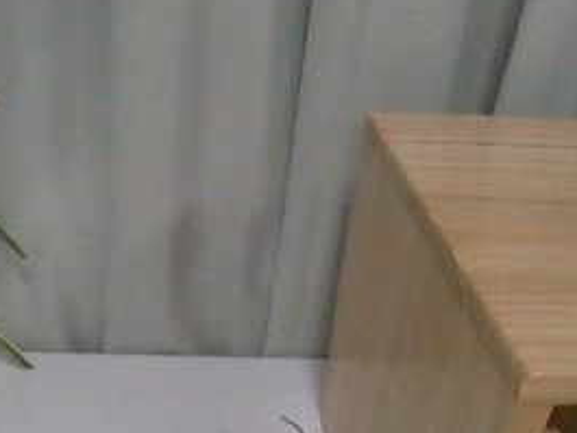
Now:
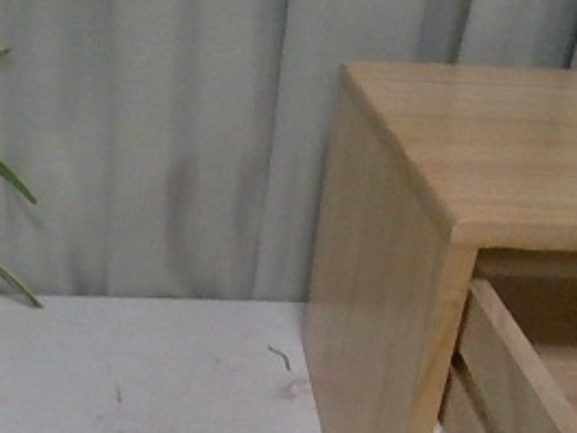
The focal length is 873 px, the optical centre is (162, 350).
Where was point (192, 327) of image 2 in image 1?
[197, 391]
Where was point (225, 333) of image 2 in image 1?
[233, 398]
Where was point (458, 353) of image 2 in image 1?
out of view
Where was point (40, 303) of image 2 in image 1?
[30, 363]
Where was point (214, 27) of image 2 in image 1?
[223, 67]
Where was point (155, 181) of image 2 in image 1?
[157, 233]
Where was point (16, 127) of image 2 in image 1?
[2, 175]
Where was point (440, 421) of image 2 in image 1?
out of view
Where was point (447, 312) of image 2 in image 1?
out of view
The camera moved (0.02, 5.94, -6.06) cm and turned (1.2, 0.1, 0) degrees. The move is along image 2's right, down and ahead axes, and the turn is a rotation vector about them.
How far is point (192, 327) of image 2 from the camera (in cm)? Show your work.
In image 1: (197, 391)
Lens distortion: small
Without the rotation = (197, 391) rotated by (-1.2, -0.1, 0) degrees = (196, 409)
Parallax in y = 409 − 327 = 82 px
Pixels from centre = 409 − 350 = 59 px
Depth = (focal length × move down − pixels from centre × move ahead) ÷ parallax = (873 × 5.94 − 59 × (-6.06)) ÷ 82 = (5185.62 − (-357.54)) ÷ 82 = 5543.16 ÷ 82 = 67.6 cm
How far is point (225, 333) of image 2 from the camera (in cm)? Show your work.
In image 1: (233, 398)
Lens distortion: small
Without the rotation = (233, 398) rotated by (-1.2, -0.1, 0) degrees = (232, 416)
Parallax in y = 416 − 333 = 83 px
Pixels from centre = 416 − 350 = 66 px
Depth = (focal length × move down − pixels from centre × move ahead) ÷ parallax = (873 × 5.94 − 66 × (-6.06)) ÷ 83 = (5185.62 − (-399.96)) ÷ 83 = 5585.58 ÷ 83 = 67.3 cm
